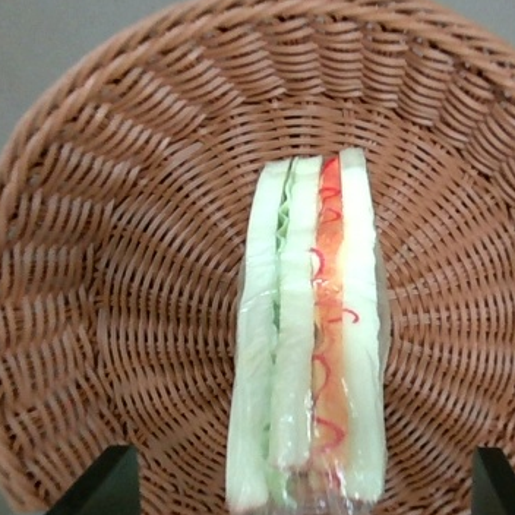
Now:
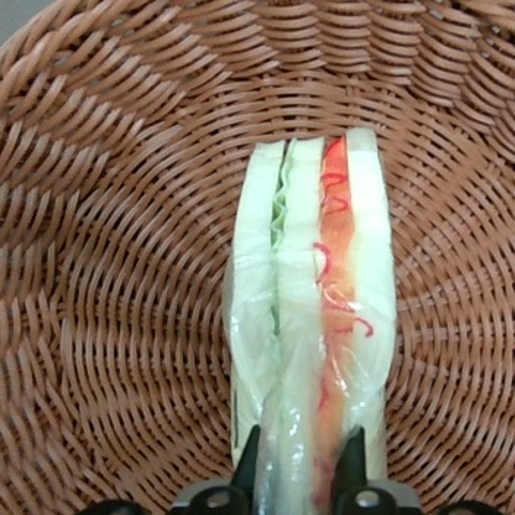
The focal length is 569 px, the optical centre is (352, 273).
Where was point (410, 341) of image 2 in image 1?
[398, 325]
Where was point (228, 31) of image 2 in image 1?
[244, 65]
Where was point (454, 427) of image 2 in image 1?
[436, 399]
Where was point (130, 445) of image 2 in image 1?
[158, 418]
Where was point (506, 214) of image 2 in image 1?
[479, 216]
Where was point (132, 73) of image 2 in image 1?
[162, 100]
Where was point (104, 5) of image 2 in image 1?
[144, 46]
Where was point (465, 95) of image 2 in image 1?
[443, 117]
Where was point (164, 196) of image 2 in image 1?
[187, 203]
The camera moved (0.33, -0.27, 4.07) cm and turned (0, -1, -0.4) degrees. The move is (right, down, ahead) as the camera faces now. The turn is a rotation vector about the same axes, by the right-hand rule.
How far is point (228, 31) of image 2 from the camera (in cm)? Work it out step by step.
Same point in image 1: (244, 65)
Lens distortion: small
Without the rotation = (244, 65) rotated by (0, 1, 0.4) degrees = (256, 65)
Disparity in y = 65 - 31 = 34 px
Pixels from centre = 65 - 273 = -208 px
Depth = (focal length * move down - pixels from centre * move ahead) / disparity = (569 * (-0.27) - (-208) * 4.07) / 34 = (-153.63 - (-846.56)) / 34 = 692.93 / 34 = 20.4 cm
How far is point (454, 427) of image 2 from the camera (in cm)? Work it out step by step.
Same point in image 1: (436, 399)
Lens distortion: small
Without the rotation = (436, 399) rotated by (0, 1, 0.4) degrees = (445, 400)
Disparity in y = 400 - 427 = -27 px
Pixels from centre = 400 - 273 = 127 px
Depth = (focal length * move down - pixels from centre * move ahead) / disparity = (569 * (-0.27) - 127 * 4.07) / (-27) = (-153.63 - 516.89) / (-27) = -670.52 / (-27) = 24.8 cm
